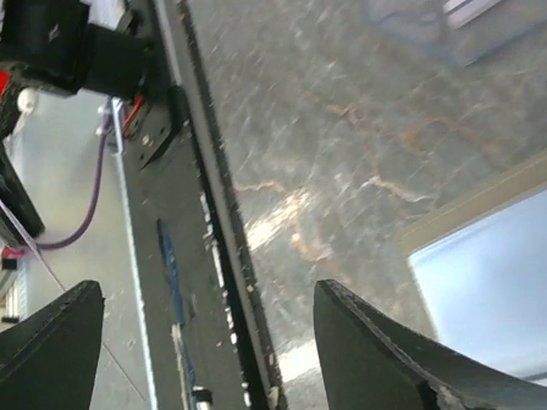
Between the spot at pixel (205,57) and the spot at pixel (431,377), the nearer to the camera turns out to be the spot at pixel (431,377).
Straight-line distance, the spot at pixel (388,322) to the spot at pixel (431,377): 0.029m.
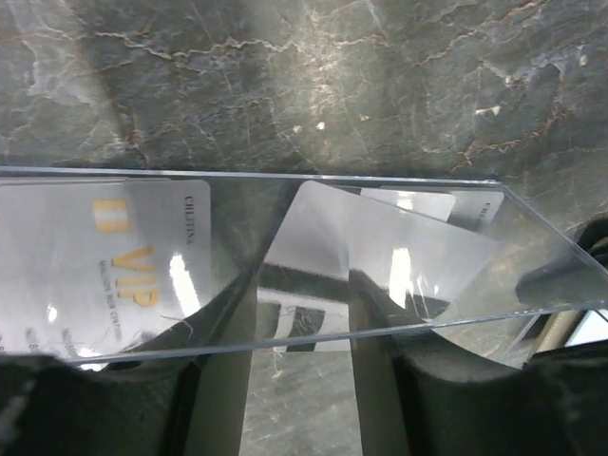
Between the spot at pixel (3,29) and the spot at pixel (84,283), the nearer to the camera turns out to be the spot at pixel (3,29).
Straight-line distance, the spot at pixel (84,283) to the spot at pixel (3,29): 0.074m.
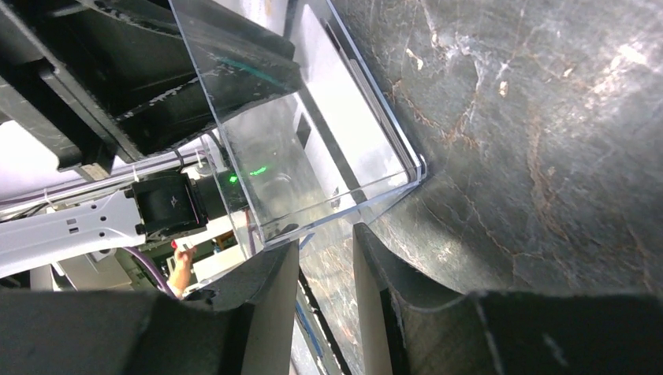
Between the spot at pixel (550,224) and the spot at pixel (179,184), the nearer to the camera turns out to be the spot at pixel (550,224).
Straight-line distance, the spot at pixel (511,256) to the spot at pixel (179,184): 0.433m.
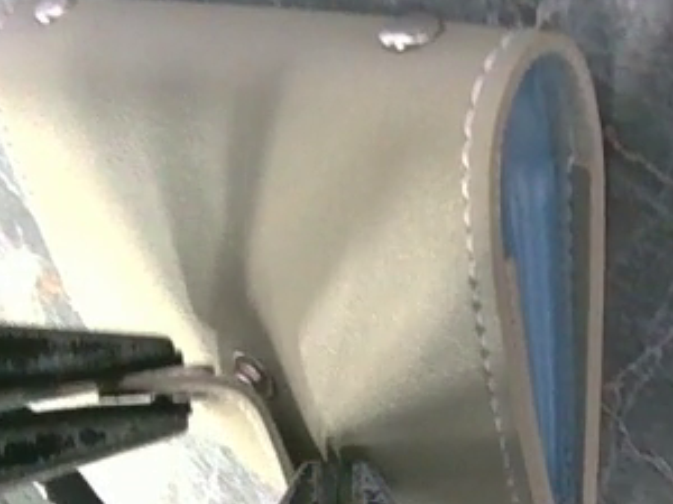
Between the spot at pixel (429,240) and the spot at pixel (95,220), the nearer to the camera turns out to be the spot at pixel (429,240).
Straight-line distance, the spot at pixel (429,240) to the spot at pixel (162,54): 0.050m.
